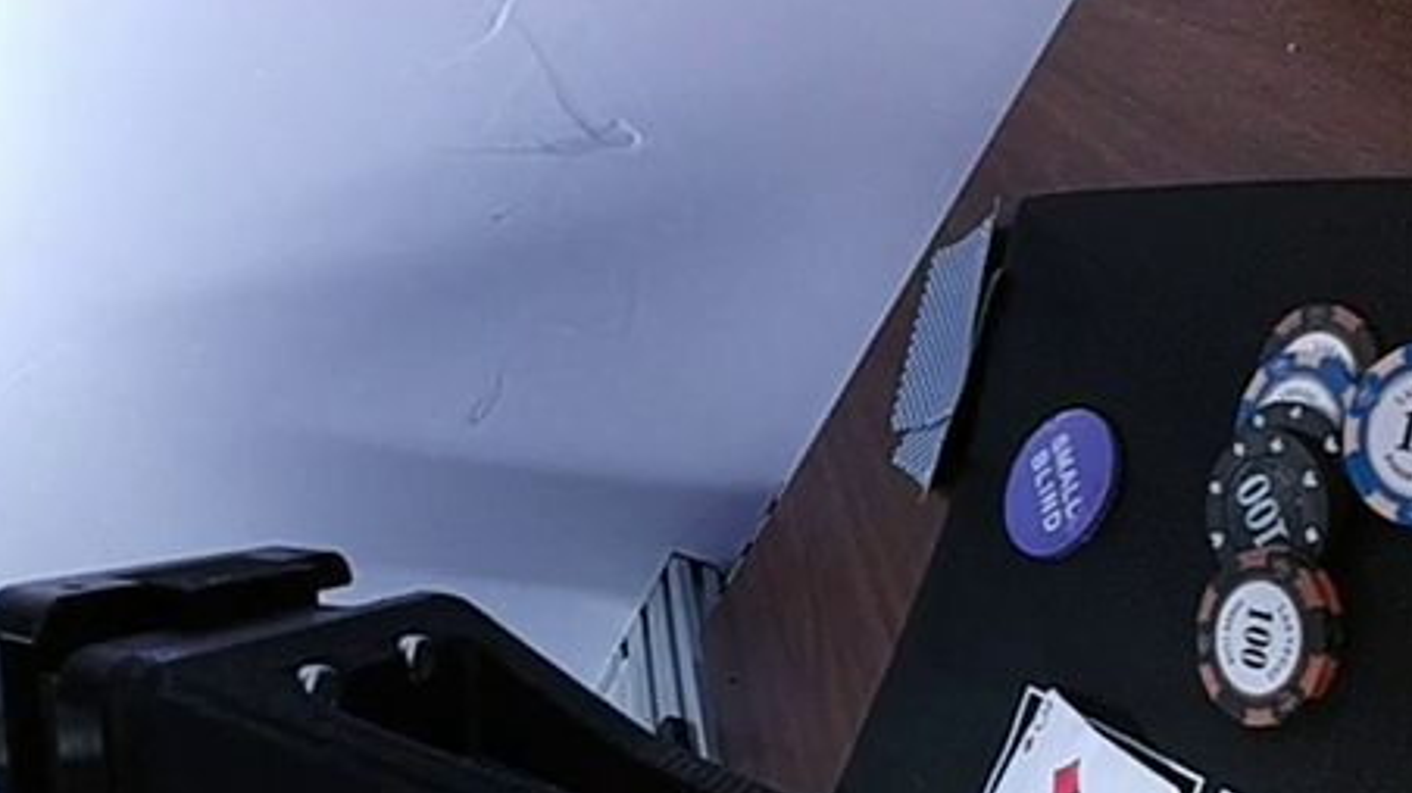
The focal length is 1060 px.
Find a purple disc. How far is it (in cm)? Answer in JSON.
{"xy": [1060, 494], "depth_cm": 30.6}
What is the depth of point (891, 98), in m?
0.476
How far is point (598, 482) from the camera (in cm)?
59.1
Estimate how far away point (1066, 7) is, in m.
0.399
